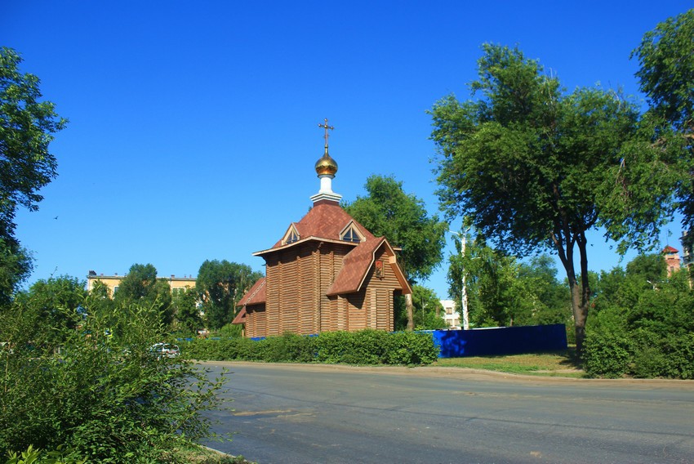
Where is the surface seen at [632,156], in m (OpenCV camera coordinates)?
(10.06, -2.66, 19.67)

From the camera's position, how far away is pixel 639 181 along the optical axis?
61.6 feet

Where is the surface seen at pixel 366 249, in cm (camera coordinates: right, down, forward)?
(125, 114, 3634)

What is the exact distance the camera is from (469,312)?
69000mm

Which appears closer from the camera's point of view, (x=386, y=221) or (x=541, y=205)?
(x=541, y=205)

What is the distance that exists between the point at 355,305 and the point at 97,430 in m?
31.2

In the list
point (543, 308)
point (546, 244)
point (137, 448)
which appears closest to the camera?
point (137, 448)

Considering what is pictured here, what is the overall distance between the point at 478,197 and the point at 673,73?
30.3 feet

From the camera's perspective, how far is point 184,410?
16.5 feet

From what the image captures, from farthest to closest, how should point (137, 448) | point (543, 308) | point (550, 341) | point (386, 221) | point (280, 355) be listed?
point (543, 308)
point (386, 221)
point (550, 341)
point (280, 355)
point (137, 448)

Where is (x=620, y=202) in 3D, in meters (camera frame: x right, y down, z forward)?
(9.40, -1.03, 19.22)

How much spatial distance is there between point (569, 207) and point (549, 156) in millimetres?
2289

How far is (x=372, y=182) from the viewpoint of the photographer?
5750cm

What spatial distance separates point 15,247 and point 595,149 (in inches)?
874

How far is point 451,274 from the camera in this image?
49688mm

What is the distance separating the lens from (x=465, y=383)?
17.4 meters

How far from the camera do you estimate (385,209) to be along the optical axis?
187 feet

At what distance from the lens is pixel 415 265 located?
57281mm

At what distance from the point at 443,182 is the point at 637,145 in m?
9.53

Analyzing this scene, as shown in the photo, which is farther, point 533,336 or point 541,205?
point 533,336

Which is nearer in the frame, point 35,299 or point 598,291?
point 35,299

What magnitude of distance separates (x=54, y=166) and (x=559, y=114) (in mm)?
18870

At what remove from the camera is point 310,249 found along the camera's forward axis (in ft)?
122
